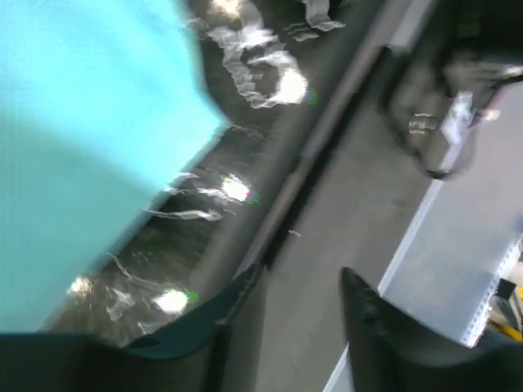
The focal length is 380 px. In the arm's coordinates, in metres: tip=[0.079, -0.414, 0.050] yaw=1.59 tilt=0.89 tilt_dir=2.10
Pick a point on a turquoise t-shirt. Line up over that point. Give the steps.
Turquoise t-shirt: pixel (105, 111)
Where the gripper would land: (232, 237)
Error right in the image: about -0.044 m
Error up in the image: about 0.062 m
Image right, in the arm's axes = (cos(yaw), sin(yaw)) = (cos(1.59), sin(1.59)) = (-0.019, 1.000)
Image up, in the arm's axes = (-sin(yaw), cos(yaw)) = (-1.000, -0.019)
Move = error right * image right + error up * image up = -0.044 * (-0.019, 1.000) + 0.062 * (-1.000, -0.019) = (-0.061, -0.045) m
Goal = tip + move = (0.079, -0.414) + (-0.061, -0.045) = (0.018, -0.459) m
Length of the move = sqrt((-0.061)^2 + (-0.045)^2) = 0.076 m
Lined up already (within 0.02 m)? 0.076 >= 0.02, so no
